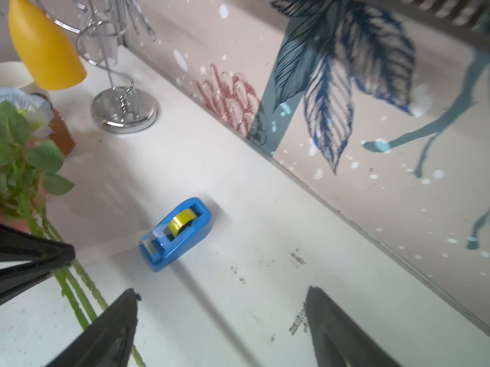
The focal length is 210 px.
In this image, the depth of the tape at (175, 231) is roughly 31.6 cm.
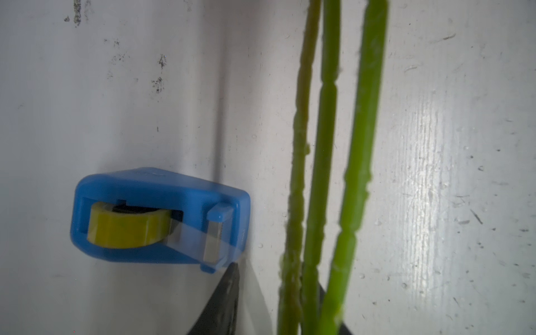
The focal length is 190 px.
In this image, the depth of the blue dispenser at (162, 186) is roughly 13.1 cm.
